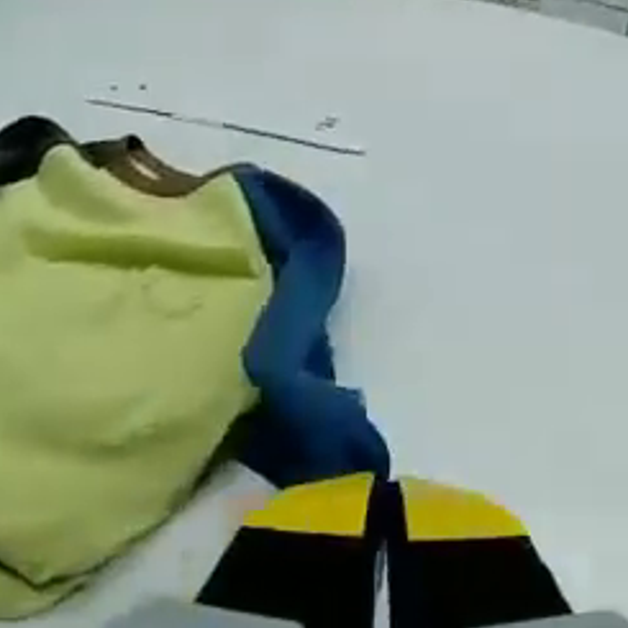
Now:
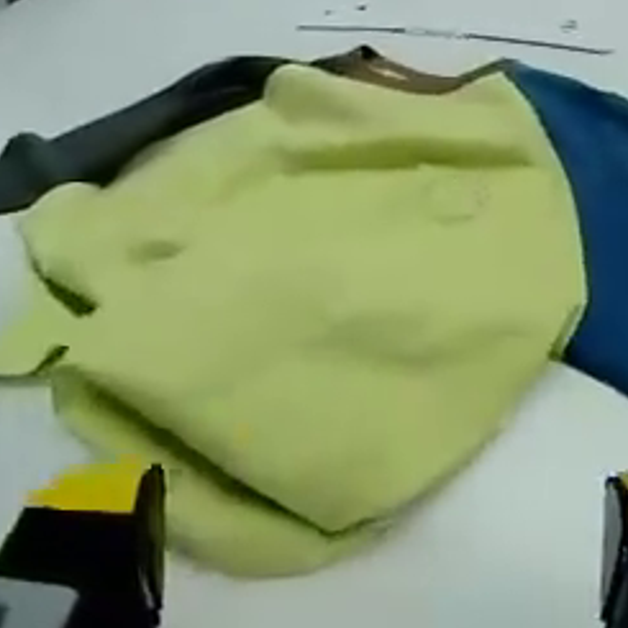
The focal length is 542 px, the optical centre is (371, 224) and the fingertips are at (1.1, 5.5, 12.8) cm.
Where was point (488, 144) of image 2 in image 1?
[209, 249]
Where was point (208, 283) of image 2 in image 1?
out of view
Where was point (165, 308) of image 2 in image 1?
out of view
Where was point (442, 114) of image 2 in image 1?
[174, 216]
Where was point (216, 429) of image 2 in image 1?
out of view
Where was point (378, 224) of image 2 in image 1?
[107, 316]
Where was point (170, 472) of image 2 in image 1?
out of view
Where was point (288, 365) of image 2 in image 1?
[12, 441]
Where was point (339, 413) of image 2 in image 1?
[44, 487]
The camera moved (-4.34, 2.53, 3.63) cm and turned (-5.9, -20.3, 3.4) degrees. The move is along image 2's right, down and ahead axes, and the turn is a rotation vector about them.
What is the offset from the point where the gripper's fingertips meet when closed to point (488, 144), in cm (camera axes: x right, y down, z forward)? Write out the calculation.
Same point in image 1: (209, 249)
Lens distortion: too large to triangulate
Depth by eye: about 27.3 cm
Right of the camera = (x - centre x) * depth / focal length = (488 - 371) * 27.3 / 542 = 5.9 cm
Down from the camera = (y - centre y) * depth / focal length = (144 - 224) * 27.3 / 542 = -4.0 cm
Offset = (right, down, depth) - fingertips = (5.9, -4.0, 27.3) - (1.1, 5.5, 12.8) = (4.8, -9.5, 14.5) cm
Between the fingers? no
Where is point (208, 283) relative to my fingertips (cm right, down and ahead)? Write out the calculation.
Same point in image 1: out of view, so can't triangulate
Depth by eye: about 18.6 cm
Right of the camera: about -5.8 cm
Down from the camera: about 2.1 cm
Offset = (right, down, depth) - fingertips = (-5.8, 2.1, 18.6) - (1.1, 5.5, 12.8) = (-6.9, -3.4, 5.8) cm
Between the fingers? no
